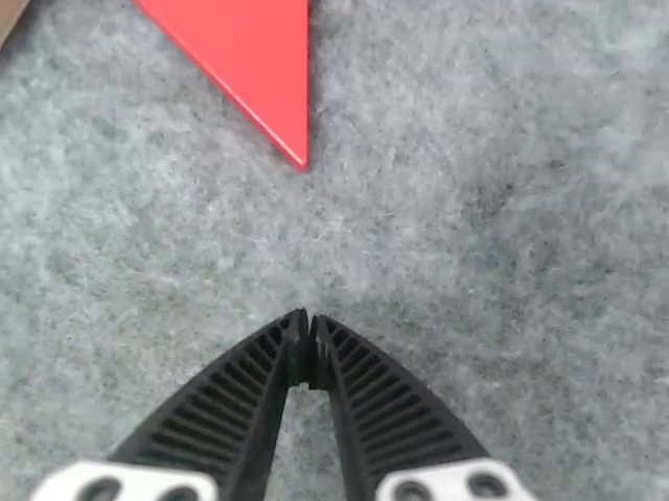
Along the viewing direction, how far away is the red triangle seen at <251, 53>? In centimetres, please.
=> 13.3 centimetres, roughly.
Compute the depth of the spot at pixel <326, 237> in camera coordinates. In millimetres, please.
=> About 138 millimetres from the camera.
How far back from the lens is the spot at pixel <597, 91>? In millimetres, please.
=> 150 millimetres from the camera.
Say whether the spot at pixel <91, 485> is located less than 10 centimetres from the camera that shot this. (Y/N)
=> Y
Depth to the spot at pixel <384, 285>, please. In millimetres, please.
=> Somewhere near 138 millimetres.
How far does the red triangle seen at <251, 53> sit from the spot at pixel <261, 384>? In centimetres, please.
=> Roughly 9.0 centimetres.
